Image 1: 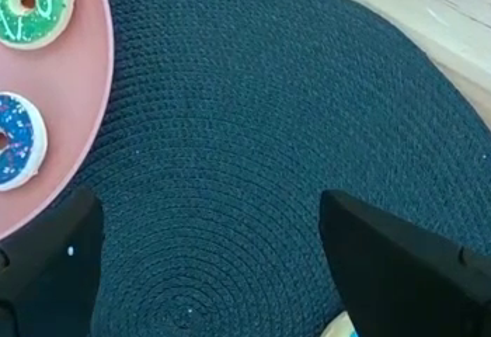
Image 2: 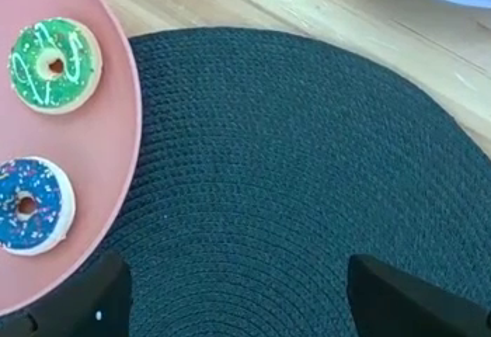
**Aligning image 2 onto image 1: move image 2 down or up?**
Up

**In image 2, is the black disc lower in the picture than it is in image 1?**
Yes

